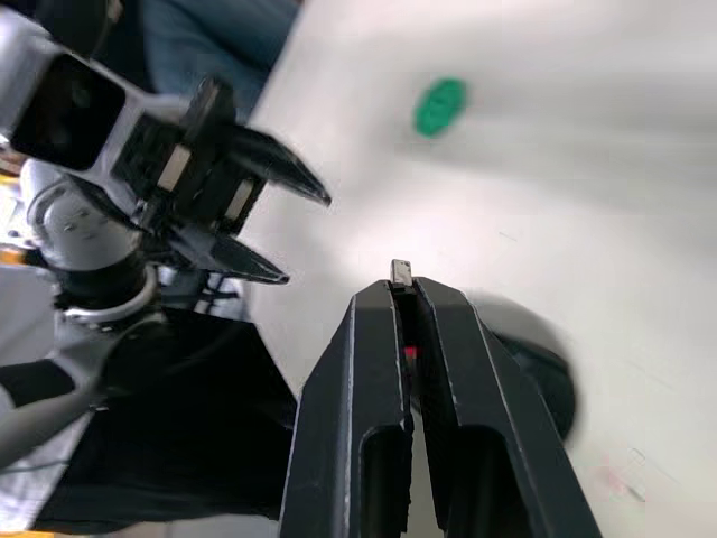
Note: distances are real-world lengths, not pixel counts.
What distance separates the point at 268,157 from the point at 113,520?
0.911m

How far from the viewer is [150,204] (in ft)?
0.633

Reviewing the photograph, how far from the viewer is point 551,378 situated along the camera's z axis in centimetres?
18.7

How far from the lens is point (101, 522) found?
78.3cm

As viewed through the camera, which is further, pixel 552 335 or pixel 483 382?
pixel 552 335

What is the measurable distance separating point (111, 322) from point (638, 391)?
1.119ft

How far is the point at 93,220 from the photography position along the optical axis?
0.279 meters

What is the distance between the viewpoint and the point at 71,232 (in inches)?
10.80

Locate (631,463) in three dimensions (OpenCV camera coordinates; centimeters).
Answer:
(10.9, 8.0, 16.6)

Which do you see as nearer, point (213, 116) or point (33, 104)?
point (33, 104)

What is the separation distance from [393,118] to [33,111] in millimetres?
260

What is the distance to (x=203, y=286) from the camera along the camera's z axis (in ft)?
2.963

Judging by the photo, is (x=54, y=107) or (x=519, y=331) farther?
(x=519, y=331)

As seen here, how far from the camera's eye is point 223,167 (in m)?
0.208

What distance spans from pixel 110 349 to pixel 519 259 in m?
0.313

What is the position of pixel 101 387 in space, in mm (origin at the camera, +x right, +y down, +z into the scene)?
(-209, 104, 353)

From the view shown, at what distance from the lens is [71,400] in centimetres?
34.1

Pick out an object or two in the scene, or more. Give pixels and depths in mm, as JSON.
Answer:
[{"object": "tiny dark receiver", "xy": [400, 269], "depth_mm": 104}]
